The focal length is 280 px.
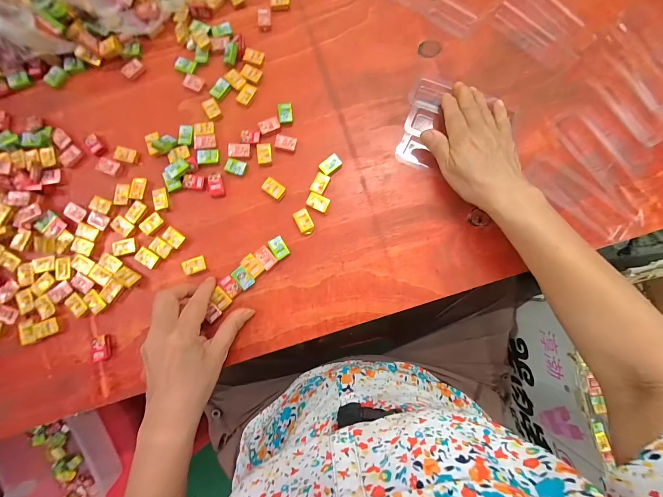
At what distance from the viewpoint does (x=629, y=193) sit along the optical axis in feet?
1.094

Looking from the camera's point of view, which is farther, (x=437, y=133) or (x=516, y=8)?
(x=516, y=8)

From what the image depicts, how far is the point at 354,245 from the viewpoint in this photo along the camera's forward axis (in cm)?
33.0

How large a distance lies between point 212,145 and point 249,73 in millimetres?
105

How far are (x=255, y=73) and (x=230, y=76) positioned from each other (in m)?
0.032

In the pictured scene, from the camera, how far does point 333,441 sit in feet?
0.772

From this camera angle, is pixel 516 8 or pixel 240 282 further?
pixel 516 8

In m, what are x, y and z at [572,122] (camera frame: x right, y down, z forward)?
(0.299, -0.157, 0.346)

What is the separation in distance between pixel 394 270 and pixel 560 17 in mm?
399

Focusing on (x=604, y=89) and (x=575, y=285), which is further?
(x=604, y=89)

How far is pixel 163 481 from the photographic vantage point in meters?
0.235

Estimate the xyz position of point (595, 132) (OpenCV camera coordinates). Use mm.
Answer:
(325, -143, 343)

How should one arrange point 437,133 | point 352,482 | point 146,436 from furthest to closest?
point 437,133 > point 146,436 > point 352,482

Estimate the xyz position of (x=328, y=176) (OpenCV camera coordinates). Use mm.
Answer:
(-4, -88, 337)

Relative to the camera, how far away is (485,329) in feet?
1.396

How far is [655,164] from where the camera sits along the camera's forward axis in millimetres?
336

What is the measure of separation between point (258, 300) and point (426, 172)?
0.828 ft

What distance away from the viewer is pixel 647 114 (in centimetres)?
34.4

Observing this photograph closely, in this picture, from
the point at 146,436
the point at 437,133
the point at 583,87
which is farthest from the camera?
the point at 583,87

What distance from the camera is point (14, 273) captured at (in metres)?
0.316

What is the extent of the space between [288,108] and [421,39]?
0.652 feet

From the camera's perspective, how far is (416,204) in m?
0.337

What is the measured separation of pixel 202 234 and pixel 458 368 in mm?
401
